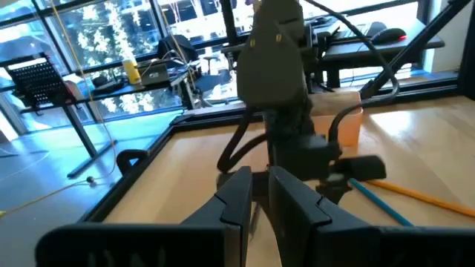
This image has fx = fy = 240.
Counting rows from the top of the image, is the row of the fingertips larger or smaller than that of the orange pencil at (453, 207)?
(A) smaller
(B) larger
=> (A)
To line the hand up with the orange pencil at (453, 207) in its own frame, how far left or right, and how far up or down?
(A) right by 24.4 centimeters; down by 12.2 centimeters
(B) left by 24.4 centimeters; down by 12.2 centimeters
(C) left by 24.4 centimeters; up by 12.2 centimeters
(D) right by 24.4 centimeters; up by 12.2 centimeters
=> (A)
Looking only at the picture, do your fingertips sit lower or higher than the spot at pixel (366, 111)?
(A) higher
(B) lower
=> (B)
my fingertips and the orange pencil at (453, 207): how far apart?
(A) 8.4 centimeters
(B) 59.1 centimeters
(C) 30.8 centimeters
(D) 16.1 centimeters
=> (C)
